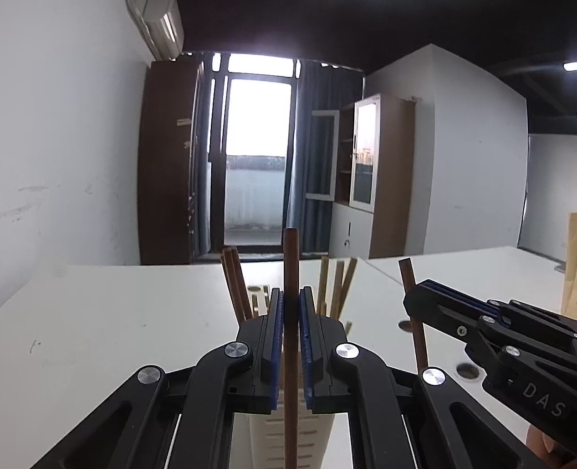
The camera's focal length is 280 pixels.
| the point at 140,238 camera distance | 7 ft. |
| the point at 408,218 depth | 8 ft. |
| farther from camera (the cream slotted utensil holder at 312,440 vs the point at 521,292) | The point at 521,292. |
